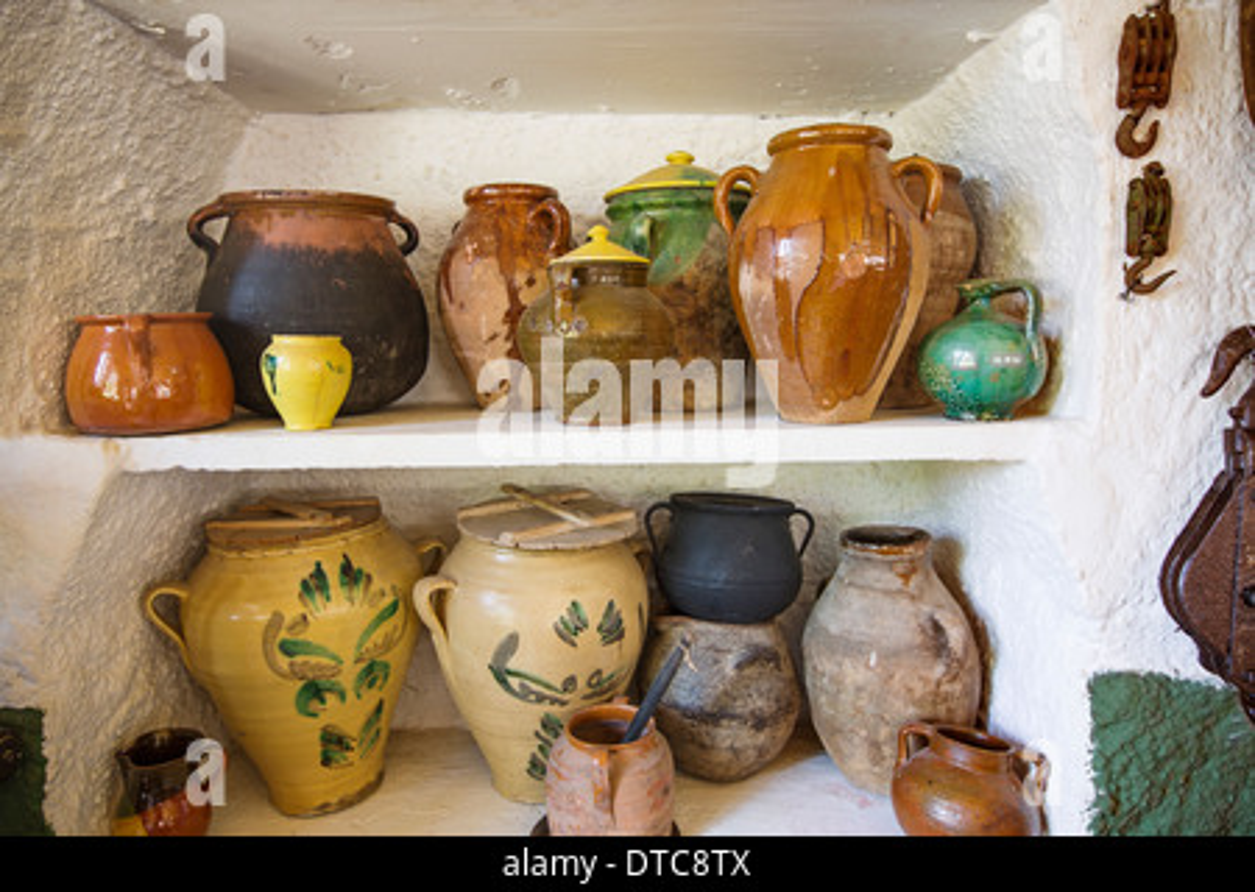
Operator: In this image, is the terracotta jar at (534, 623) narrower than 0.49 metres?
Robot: yes
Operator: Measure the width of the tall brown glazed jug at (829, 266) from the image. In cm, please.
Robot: I'd estimate 23 centimetres.
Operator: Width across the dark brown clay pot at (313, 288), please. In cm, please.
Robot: My estimate is 31 centimetres.
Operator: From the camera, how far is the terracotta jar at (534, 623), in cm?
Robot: Close to 112 centimetres.
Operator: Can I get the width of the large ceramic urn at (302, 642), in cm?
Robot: 40 centimetres wide.
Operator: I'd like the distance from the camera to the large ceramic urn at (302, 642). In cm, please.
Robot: 111 centimetres or so.
